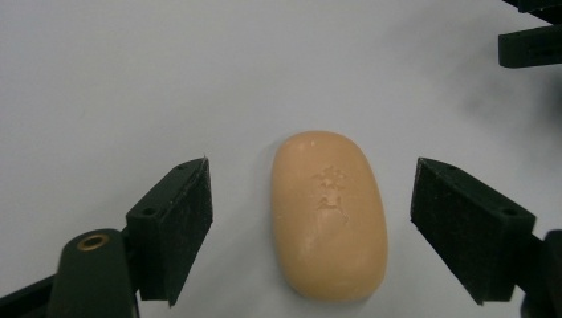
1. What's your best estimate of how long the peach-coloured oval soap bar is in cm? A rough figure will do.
Roughly 9 centimeters.
